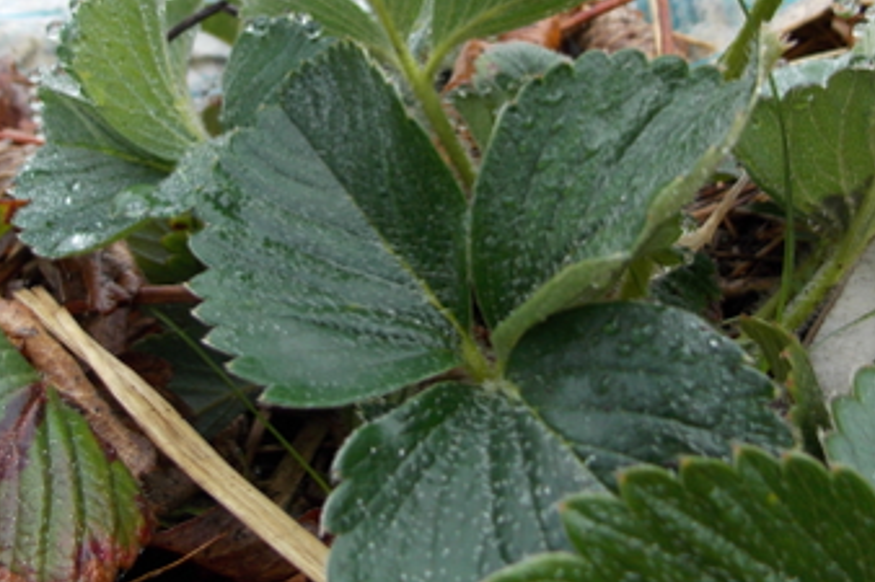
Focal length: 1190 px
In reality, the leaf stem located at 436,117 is 0.003 meters wide.
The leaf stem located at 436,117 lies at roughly 0.206 meters from the camera.
